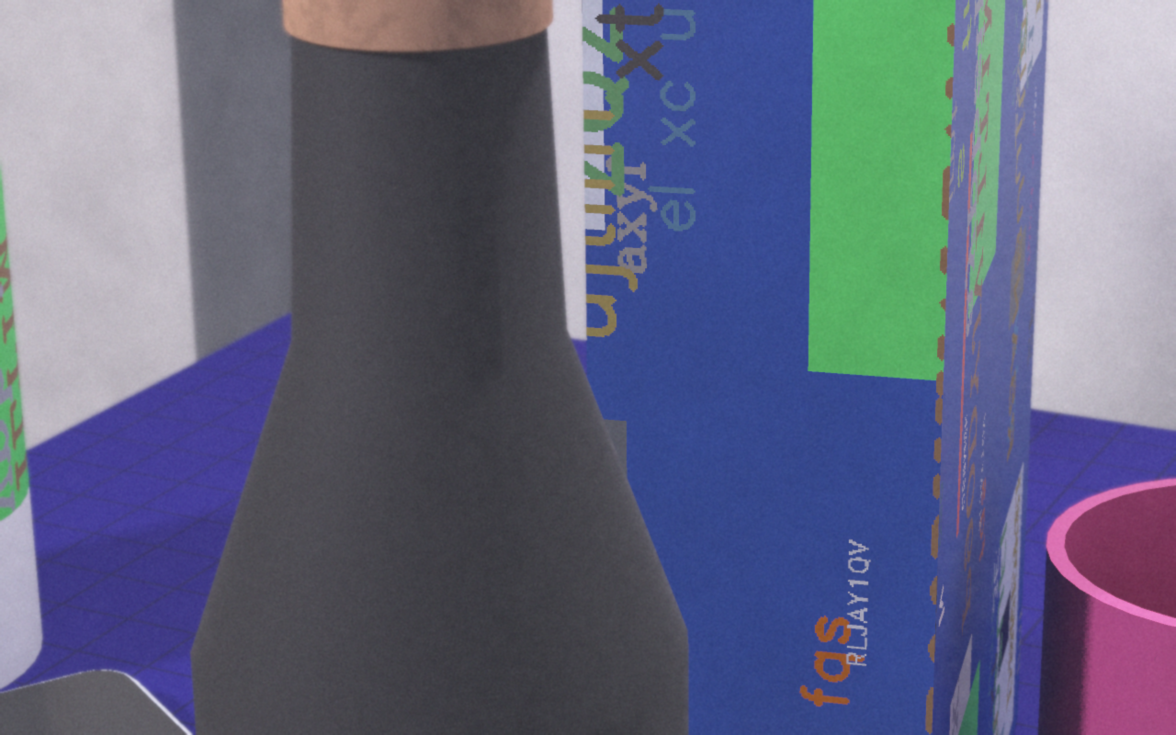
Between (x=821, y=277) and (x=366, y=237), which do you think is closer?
(x=366, y=237)

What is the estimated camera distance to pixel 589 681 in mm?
306

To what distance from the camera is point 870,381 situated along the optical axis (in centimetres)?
42.5

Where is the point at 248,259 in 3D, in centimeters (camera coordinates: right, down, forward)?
(-20.2, -6.4, 161.4)

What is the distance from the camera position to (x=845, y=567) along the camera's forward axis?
43.6cm

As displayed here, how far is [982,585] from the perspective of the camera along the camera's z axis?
50.7cm

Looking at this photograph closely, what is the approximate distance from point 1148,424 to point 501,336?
0.584 m

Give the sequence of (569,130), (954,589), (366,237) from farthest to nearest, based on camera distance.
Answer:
(569,130) → (954,589) → (366,237)

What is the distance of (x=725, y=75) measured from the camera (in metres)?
0.415

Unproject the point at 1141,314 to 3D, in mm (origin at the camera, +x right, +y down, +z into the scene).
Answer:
(172, -16, 845)

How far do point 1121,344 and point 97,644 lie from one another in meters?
0.355

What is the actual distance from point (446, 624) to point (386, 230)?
4.4 centimetres

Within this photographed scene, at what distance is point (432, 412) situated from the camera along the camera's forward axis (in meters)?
0.300

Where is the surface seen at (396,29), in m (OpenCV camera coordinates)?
(-0.020, -0.036, 0.288)

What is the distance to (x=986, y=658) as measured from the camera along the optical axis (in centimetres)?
52.4

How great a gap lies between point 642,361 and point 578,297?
50.4cm

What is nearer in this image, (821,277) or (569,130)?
(821,277)

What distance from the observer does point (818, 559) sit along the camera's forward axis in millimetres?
437

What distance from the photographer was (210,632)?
318 millimetres

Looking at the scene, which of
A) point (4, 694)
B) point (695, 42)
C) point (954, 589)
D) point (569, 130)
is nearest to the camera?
point (695, 42)

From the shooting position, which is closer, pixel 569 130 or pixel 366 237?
pixel 366 237

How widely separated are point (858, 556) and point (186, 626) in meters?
0.269

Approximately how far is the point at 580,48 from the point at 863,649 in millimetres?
493
